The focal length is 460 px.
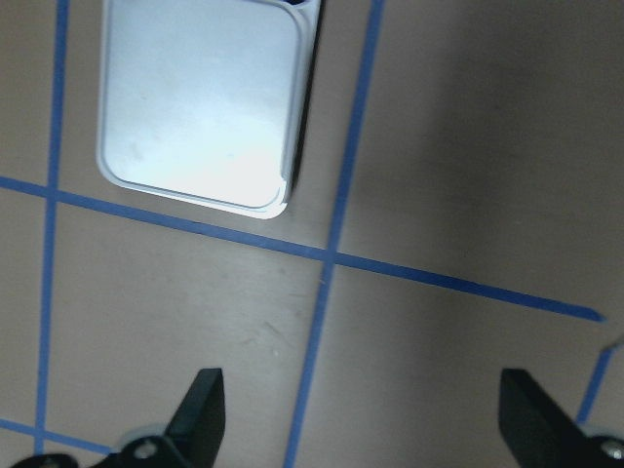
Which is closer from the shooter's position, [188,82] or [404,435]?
[188,82]

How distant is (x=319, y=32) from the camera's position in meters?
0.34

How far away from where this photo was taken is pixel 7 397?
440 millimetres

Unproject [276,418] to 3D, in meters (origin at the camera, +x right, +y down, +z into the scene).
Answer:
(-0.041, 0.174, 0.425)

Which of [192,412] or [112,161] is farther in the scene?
[112,161]

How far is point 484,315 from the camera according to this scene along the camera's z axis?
0.39m

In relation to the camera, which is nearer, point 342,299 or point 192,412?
point 192,412

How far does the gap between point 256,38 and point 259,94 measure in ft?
0.13

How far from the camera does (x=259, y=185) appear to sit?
1.196ft

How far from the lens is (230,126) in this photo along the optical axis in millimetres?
352

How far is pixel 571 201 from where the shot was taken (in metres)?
0.36

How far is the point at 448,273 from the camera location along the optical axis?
38.5 centimetres

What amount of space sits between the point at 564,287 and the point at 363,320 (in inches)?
6.71

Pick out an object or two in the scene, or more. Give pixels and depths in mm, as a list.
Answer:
- scale [200, 102]: 352 mm

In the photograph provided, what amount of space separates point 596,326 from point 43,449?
53.3 centimetres

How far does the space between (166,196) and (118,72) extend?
101 mm

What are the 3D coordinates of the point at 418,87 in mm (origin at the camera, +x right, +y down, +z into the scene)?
(76, -111, 350)

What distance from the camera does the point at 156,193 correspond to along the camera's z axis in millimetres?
375
